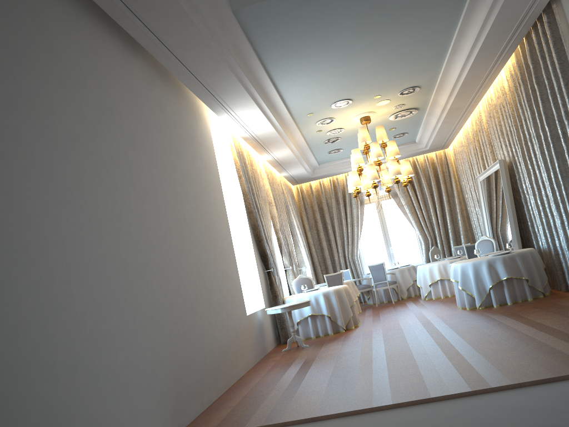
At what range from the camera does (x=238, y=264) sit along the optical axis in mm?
9464

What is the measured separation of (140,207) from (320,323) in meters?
5.35

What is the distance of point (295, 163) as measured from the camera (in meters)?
12.8

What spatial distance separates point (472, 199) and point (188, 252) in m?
10.3

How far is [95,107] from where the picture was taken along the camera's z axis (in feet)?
14.9

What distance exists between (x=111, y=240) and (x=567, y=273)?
752cm

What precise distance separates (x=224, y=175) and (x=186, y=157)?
2905 mm

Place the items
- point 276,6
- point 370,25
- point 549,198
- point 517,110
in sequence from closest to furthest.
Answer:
point 276,6
point 370,25
point 549,198
point 517,110

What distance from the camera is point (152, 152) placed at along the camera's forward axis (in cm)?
565

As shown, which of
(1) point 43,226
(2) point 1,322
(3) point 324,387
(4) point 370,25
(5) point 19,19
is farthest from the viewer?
(4) point 370,25

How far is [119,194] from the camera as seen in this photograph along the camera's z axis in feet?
15.2

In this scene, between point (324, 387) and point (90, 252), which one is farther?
point (324, 387)

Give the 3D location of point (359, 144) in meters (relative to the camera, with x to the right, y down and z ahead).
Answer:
(1.67, -1.53, 10.93)

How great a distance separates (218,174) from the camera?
26.9 feet

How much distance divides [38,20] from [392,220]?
63.6 ft

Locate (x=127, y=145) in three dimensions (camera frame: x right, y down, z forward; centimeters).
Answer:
(-160, -70, 504)

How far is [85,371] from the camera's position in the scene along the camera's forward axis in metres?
3.52

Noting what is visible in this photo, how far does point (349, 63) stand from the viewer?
7.82 metres

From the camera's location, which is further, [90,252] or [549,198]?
[549,198]

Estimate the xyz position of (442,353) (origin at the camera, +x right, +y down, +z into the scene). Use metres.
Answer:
(1.83, 1.63, 5.71)

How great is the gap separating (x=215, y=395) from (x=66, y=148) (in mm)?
3400

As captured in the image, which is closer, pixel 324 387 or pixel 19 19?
pixel 19 19

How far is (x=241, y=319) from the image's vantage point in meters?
7.60
